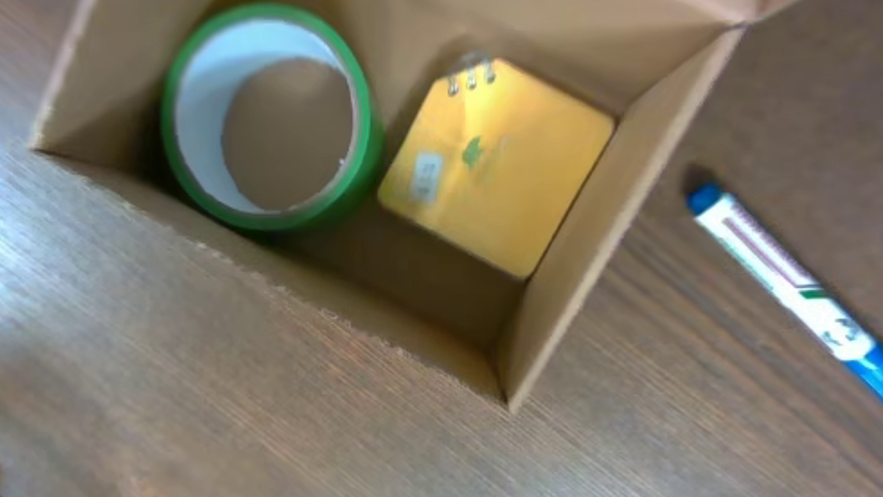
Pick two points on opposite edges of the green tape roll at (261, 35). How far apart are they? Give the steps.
Actual size ≈ 8.7 cm
Opposite edges: (165, 150), (367, 88)
Apparent size = sqrt((367 - 165)^2 + (150 - 88)^2) = 211 px
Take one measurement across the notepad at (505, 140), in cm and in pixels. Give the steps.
Actual size ≈ 7.9 cm
Opposite edges: (453, 242), (537, 80)
Apparent size = sqrt((537 - 453)^2 + (242 - 80)^2) = 182 px
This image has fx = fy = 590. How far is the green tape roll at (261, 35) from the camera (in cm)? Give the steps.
Distance from the camera = focal length * actual size / apparent size = 590 * 8.7 / 211 = 24.3 cm
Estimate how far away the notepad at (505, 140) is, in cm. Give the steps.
Distance from the camera = focal length * actual size / apparent size = 590 * 7.9 / 182 = 25.6 cm
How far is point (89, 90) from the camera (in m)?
0.212
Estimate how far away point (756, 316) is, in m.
0.270
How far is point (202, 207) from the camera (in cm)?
25.8
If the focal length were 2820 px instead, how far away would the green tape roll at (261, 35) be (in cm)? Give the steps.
Distance from the camera = focal length * actual size / apparent size = 2820 * 8.7 / 211 = 116.3 cm
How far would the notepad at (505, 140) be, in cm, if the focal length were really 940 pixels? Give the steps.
Distance from the camera = focal length * actual size / apparent size = 940 * 7.9 / 182 = 40.8 cm
